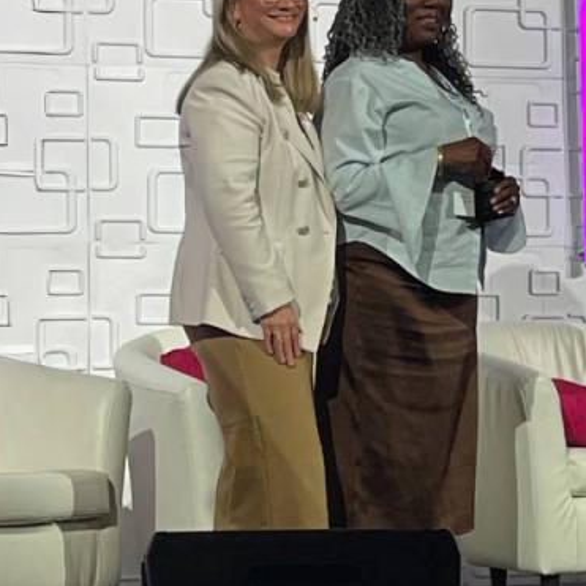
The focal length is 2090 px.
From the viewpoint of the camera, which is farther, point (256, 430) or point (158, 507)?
point (158, 507)

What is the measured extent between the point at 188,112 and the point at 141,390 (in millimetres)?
1434

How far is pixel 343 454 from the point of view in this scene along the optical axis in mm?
4114

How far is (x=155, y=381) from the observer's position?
4942mm

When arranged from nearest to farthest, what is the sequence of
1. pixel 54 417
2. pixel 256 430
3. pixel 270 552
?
pixel 270 552
pixel 256 430
pixel 54 417

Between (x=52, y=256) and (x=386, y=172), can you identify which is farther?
(x=52, y=256)

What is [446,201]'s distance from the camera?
4.13 meters

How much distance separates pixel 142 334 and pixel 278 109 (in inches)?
79.3

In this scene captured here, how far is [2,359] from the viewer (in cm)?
512

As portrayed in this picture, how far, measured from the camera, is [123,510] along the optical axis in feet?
18.2

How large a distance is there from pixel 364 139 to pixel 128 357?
1.41 metres

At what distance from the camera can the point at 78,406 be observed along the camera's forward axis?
4.88 metres

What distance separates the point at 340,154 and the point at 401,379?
463mm

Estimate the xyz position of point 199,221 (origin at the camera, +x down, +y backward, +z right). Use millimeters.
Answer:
(-131, -3832, -171)

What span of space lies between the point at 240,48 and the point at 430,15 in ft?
1.59

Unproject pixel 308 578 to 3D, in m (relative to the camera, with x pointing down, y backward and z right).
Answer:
(0.41, -3.03, 0.02)

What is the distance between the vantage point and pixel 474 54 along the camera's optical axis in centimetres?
611

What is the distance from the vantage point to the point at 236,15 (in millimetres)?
3868

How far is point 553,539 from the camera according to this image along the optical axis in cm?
506

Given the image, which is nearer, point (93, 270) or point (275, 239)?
point (275, 239)

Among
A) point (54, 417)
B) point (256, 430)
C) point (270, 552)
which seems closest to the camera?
point (270, 552)

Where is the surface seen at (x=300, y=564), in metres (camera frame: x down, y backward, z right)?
(0.39, -3.03, 0.01)

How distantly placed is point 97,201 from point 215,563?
9.36 feet
